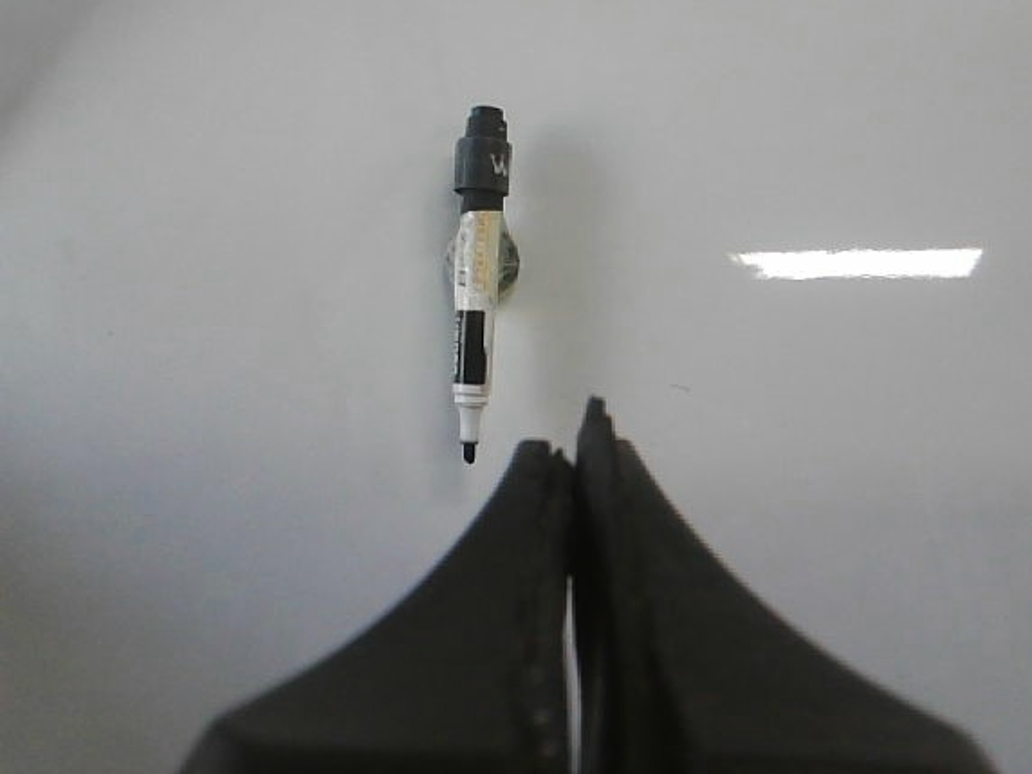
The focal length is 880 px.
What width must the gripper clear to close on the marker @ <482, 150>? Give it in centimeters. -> 1.7
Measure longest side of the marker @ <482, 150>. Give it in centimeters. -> 12.2
